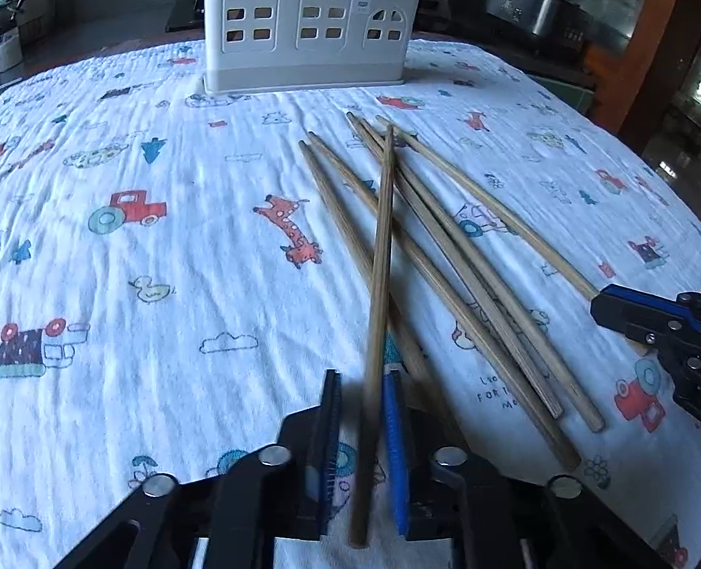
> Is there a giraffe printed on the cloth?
Yes, there is.
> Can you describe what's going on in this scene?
Several thin wooden sticks lie on a white cloth printed with colourful vehicles, animals and clouds. A black gripper with blue-lined jaws is positioned around the end of one stick, and part of another gripper shows at the right. A pale plastic basket with window-like cutouts stands at the back.
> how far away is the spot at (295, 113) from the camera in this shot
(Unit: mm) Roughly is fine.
262 mm
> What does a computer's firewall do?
It filters network traffic to block unwanted connections.
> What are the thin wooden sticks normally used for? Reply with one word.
Eating
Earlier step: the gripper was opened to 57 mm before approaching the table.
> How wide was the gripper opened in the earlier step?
The gripper was opened to 57 mm.
